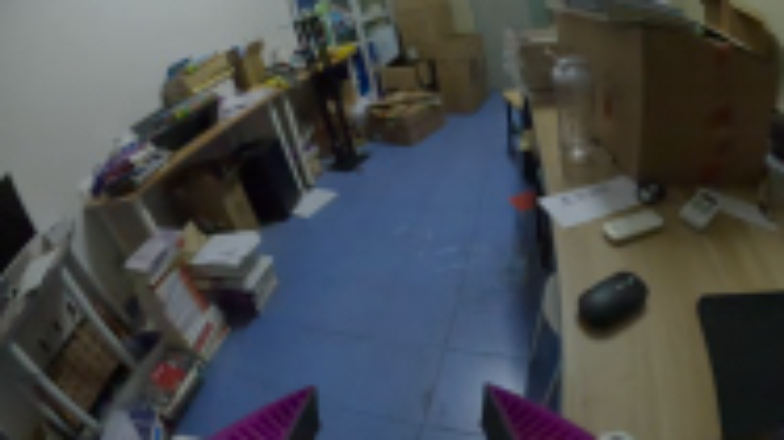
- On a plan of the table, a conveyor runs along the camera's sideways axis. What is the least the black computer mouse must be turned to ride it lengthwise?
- 17°
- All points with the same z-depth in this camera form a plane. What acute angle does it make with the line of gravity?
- 33°
